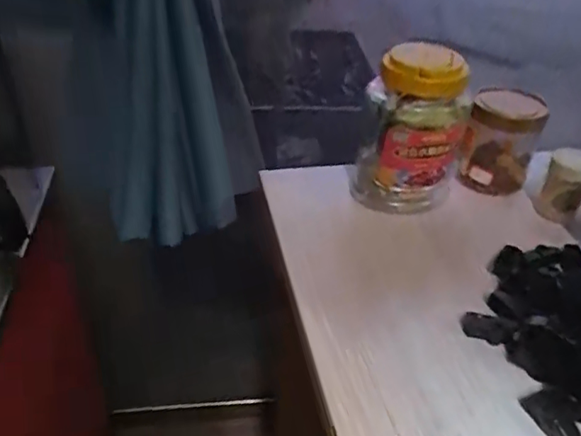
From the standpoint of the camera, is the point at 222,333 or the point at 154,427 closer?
the point at 222,333

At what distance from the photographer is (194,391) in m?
1.103

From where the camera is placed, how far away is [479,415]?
1.381 feet

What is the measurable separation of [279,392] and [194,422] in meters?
0.212

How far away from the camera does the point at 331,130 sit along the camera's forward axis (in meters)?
1.294

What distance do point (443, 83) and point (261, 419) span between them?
0.920m

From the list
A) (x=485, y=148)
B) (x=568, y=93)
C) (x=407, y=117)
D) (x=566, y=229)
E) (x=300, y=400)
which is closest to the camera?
(x=407, y=117)

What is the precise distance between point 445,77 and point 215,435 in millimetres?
1011

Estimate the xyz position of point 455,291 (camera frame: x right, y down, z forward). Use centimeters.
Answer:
(15.8, 7.0, 53.3)

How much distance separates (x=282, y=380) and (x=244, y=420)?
0.484 ft

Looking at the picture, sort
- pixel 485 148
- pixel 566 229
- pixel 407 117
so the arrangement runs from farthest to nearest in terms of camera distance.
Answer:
1. pixel 485 148
2. pixel 566 229
3. pixel 407 117

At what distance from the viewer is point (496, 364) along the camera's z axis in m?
0.464

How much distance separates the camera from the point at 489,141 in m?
0.704

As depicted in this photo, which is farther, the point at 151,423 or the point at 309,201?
the point at 151,423

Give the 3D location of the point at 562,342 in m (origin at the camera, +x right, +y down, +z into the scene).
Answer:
(0.224, 0.103, 0.461)

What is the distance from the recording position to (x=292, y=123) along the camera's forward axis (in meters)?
1.207

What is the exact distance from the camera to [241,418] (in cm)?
126.3

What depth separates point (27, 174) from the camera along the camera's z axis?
2.344 feet

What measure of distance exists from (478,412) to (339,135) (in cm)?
94.6

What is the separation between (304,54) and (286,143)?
0.683ft

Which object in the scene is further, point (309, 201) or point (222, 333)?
point (222, 333)

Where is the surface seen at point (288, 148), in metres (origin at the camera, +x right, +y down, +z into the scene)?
(-0.006, -0.166, 1.326)

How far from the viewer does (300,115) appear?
120.5 centimetres
